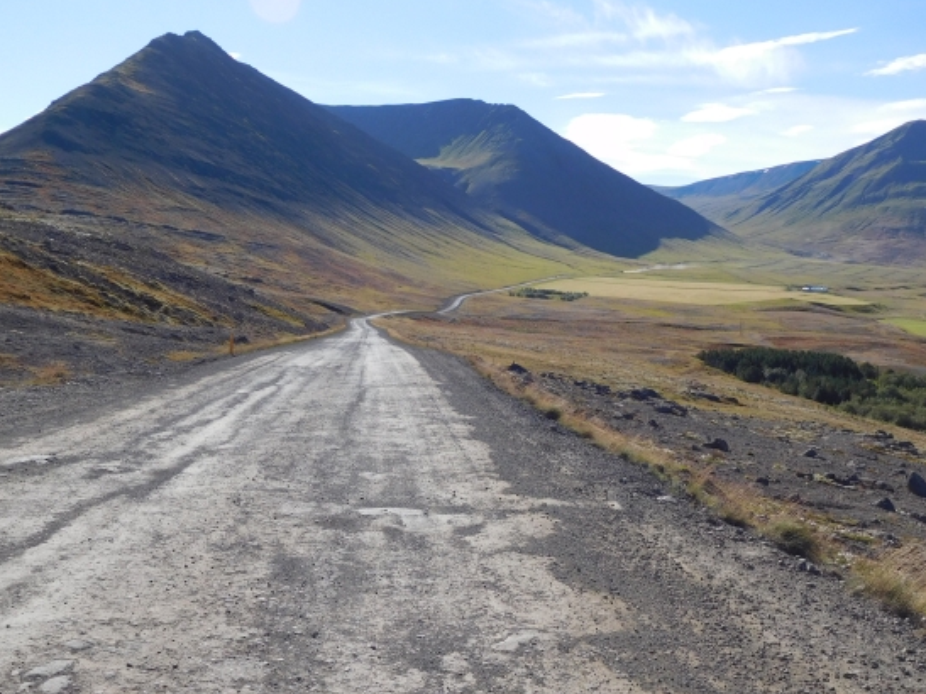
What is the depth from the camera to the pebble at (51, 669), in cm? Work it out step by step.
Edge pixels: (24, 676), (73, 660)
Physical size across the line of sight ≈ 35.0 cm
Size in the image = √((73 − 24)² + (676 − 660)²) = 52 px
Focal length ≈ 790 px
Distance = focal length × physical size / size in the image = 790 × 35.0 / 52 = 531.7 cm
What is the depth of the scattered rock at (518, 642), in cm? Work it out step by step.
Edge pixels: (496, 651), (535, 631)
Physical size across the line of sight ≈ 34.3 cm
Size in the image = √((535 − 496)² + (651 − 631)²) = 44 px
Distance = focal length × physical size / size in the image = 790 × 34.3 / 44 = 615.8 cm
